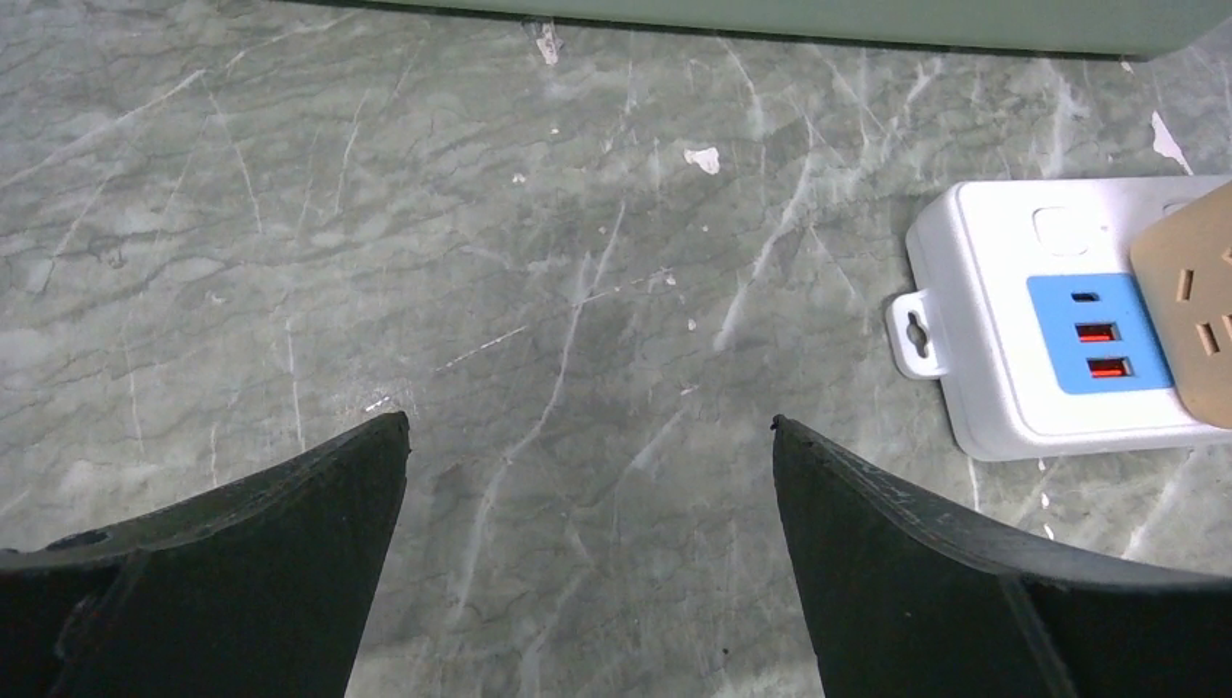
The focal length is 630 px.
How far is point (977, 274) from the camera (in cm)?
17.3
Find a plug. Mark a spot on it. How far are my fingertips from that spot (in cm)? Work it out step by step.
Where the fingertips would meet: at (588, 427), depth: about 14.9 cm
Plug: at (1106, 355), depth: about 16.5 cm
Forward = object depth - fingertip depth = 16.5 - 14.9 = 1.6 cm
Right of the fingertips: about 13.7 cm
Down from the fingertips: about -1.7 cm
Distance = sqrt(forward^2 + right^2 + down^2) = sqrt(1.6^2 + 13.7^2 + (-1.7)^2) = 13.9 cm
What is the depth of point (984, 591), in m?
0.06
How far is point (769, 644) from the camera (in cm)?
16.4
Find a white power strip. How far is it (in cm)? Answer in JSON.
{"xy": [1058, 391], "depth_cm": 16.1}
